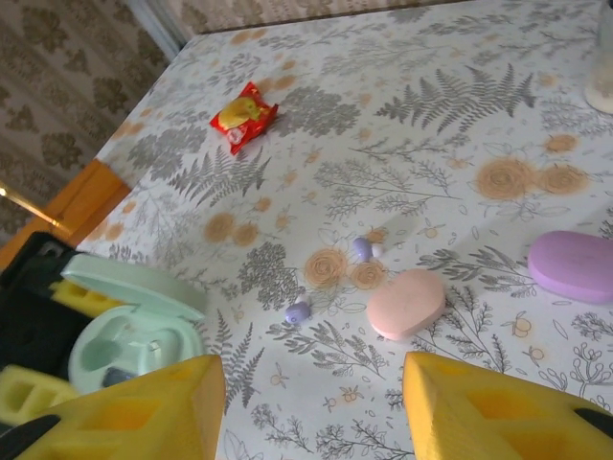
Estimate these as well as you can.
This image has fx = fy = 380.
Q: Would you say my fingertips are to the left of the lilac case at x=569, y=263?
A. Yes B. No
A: A.
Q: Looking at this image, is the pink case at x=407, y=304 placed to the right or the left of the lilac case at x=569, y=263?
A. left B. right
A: A.
